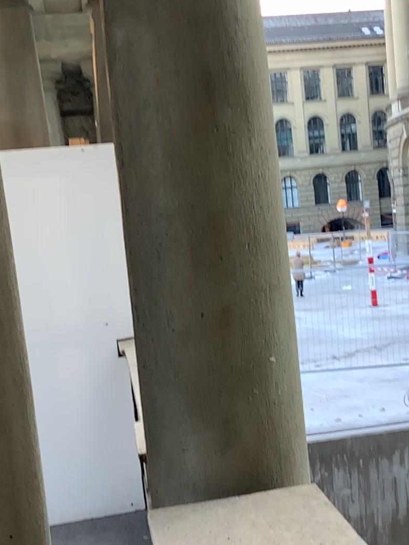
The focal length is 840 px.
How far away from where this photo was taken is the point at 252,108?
6.59 feet

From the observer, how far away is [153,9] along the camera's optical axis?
6.29ft

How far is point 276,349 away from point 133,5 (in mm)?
858

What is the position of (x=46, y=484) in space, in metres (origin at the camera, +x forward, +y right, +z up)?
(4.74, -0.88, -1.19)

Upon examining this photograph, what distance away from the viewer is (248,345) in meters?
1.98

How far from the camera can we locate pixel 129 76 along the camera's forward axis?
76.7 inches

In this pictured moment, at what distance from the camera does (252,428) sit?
1.98 meters

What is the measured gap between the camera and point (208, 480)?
1977 mm

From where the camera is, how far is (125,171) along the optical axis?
6.55 feet

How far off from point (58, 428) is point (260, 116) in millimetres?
3113

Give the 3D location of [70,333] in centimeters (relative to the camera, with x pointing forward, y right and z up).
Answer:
(473, -74, -34)

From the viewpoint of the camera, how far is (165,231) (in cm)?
196

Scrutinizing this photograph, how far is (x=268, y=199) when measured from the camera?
79.6 inches

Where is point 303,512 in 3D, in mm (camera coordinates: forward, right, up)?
(1758, 211, -508)
